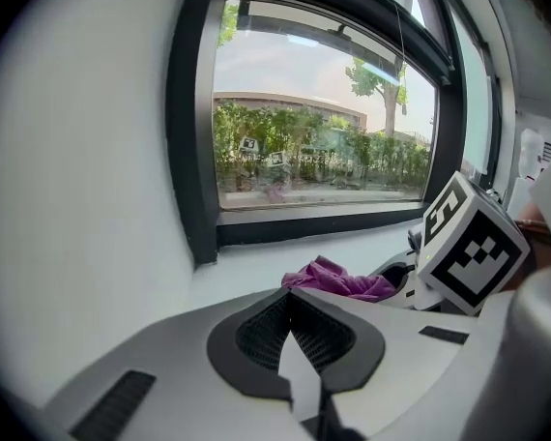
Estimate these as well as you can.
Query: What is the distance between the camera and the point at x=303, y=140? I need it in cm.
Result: Around 34.1 cm.
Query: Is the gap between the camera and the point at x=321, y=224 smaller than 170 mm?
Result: No.
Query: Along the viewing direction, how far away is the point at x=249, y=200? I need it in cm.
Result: Around 37.6 cm.
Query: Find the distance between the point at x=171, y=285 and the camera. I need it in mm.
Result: Around 160 mm.
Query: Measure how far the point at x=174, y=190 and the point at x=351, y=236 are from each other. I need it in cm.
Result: Around 38.0 cm.
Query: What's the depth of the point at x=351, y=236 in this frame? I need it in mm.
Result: Around 341 mm.
